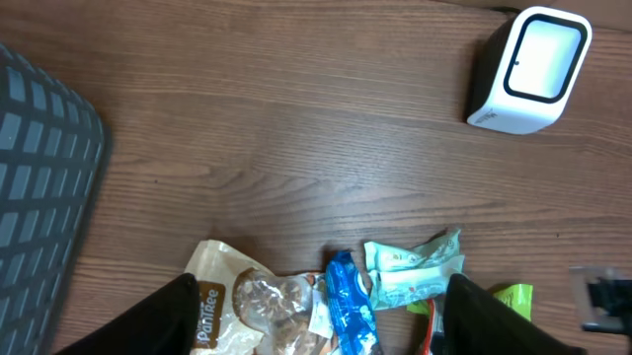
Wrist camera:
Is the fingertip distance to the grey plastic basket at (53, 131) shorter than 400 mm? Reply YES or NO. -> YES
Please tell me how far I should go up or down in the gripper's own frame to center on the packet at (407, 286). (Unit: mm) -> down by 196 mm
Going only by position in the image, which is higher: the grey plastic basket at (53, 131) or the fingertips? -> the grey plastic basket at (53, 131)
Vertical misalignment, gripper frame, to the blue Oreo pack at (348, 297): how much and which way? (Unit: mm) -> down by 198 mm
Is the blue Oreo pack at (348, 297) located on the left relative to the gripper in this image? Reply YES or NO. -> NO
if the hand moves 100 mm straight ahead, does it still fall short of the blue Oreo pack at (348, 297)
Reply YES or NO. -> YES
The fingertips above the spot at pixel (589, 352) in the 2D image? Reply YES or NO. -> YES
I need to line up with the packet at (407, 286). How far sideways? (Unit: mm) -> right by 102 mm
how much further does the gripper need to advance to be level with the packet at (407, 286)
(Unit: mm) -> 201 mm
